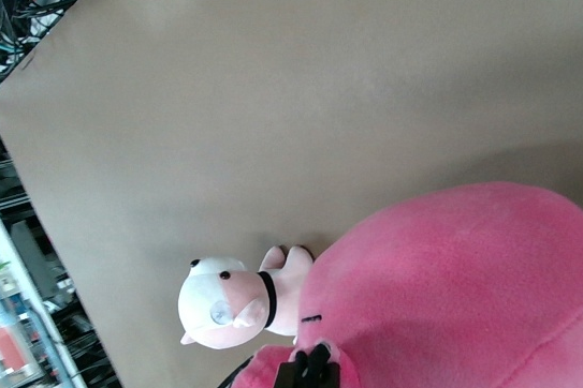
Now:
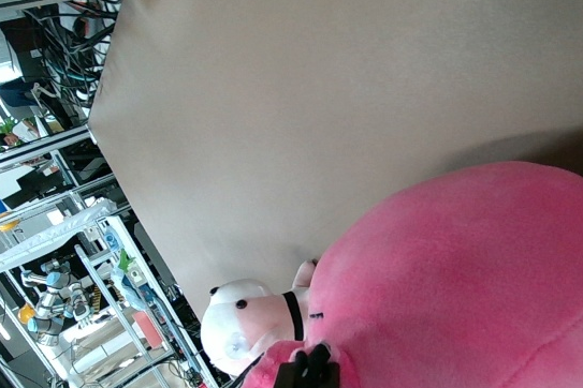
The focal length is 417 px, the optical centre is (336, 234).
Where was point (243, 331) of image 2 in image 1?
[227, 300]
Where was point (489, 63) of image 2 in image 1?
[491, 77]
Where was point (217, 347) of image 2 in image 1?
[199, 315]
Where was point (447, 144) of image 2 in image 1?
[445, 137]
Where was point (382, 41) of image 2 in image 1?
[403, 51]
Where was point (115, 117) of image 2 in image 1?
[40, 95]
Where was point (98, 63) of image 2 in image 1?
[32, 35]
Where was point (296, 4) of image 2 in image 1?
[324, 11]
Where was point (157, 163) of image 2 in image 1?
[91, 149]
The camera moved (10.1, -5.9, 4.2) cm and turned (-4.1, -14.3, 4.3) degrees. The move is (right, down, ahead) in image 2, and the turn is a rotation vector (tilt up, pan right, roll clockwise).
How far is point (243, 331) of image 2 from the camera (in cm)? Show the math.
Match in image 1: (227, 300)
Lens distortion: small
Without the rotation = (227, 300) rotated by (4.1, 14.3, -4.3) degrees = (338, 272)
Shift in x = 338 − 243 = 95 px
Pixels from centre = 338 − 336 = 2 px
Depth = (focal length × move right − pixels from centre × move ahead) / shift = (417 × 10.1 − 2 × 4.2) / 95 = (4211.7 − 8.4) / 95 = 4203.3 / 95 = 44.2 cm
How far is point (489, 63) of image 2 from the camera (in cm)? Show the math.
Match in image 1: (491, 77)
Lens distortion: small
Without the rotation = (491, 77) rotated by (4.1, 14.3, -4.3) degrees = (616, -1)
Shift in x = 616 − 489 = 127 px
Pixels from centre = 616 − 336 = 280 px
Depth = (focal length × move right − pixels from centre × move ahead) / shift = (417 × 10.1 − 280 × 4.2) / 127 = (4211.7 − 1176) / 127 = 3035.7 / 127 = 23.9 cm
